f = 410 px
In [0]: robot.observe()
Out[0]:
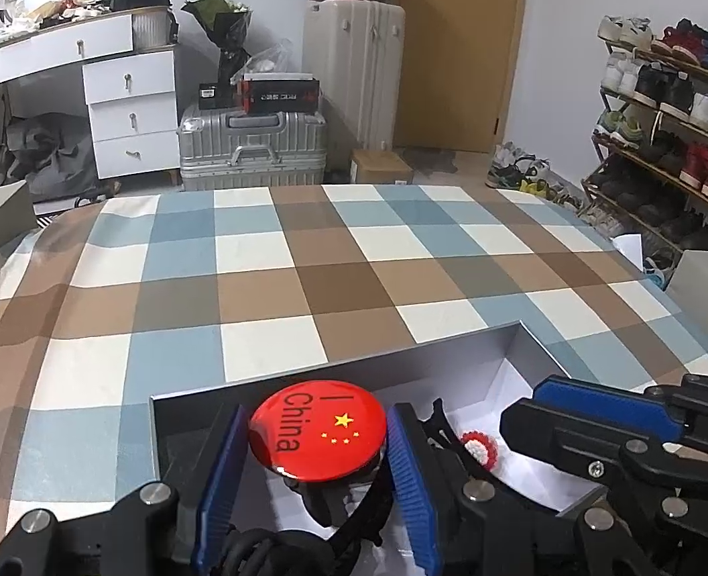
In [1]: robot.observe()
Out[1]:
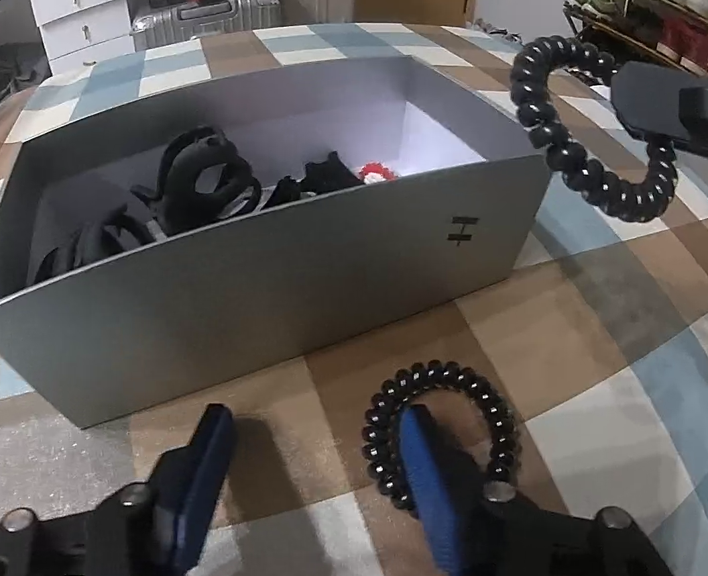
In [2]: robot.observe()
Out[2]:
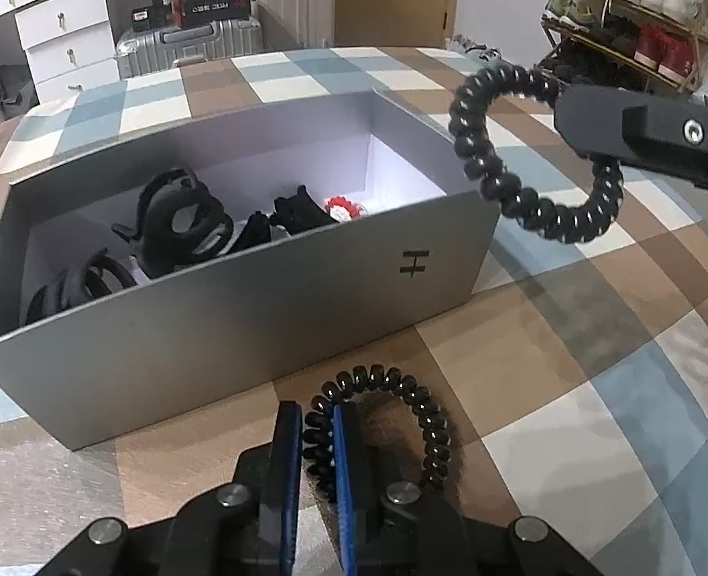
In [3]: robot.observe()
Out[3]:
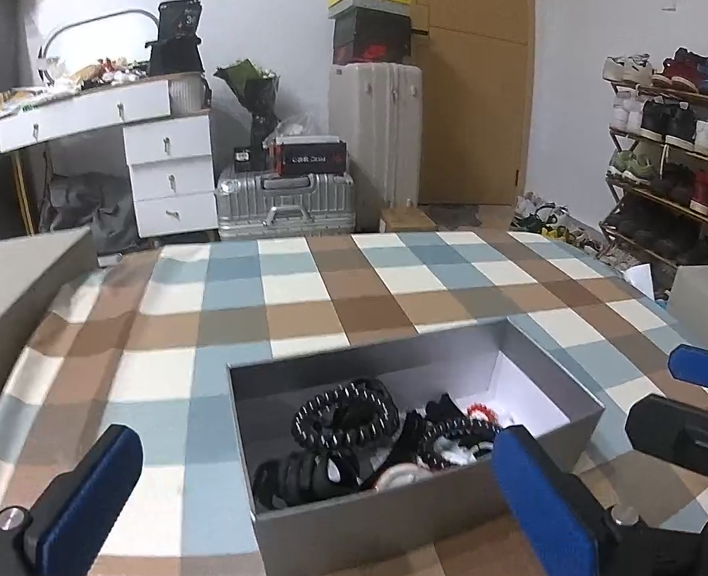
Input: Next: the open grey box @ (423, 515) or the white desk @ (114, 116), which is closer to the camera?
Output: open grey box
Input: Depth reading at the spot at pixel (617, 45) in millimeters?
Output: 1401
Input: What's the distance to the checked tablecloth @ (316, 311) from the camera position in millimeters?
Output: 388
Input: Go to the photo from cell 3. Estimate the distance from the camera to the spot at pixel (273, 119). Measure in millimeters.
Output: 1716
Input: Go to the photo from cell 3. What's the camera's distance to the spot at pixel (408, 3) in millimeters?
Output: 1432
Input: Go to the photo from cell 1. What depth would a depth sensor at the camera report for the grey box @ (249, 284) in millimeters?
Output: 104
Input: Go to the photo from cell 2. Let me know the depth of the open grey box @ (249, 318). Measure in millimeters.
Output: 120
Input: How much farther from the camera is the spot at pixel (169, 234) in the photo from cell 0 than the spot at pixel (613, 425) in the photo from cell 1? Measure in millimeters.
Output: 234
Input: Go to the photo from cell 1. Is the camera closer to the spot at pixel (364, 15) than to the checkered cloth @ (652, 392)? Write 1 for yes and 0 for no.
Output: 0
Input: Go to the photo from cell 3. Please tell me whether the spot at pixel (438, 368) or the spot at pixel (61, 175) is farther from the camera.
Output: spot at pixel (61, 175)
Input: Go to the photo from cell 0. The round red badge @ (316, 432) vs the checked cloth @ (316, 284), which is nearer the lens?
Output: round red badge
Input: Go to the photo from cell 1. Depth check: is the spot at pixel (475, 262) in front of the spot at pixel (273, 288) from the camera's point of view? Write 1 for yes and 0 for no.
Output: 0
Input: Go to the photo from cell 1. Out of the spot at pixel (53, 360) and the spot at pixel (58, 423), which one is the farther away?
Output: spot at pixel (58, 423)
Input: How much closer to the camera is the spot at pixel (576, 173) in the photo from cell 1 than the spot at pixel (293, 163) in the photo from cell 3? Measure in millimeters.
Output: 1264
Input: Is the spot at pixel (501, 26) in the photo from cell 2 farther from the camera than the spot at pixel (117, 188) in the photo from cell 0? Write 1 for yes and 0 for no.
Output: 1
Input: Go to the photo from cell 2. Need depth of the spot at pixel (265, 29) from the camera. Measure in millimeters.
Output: 1273
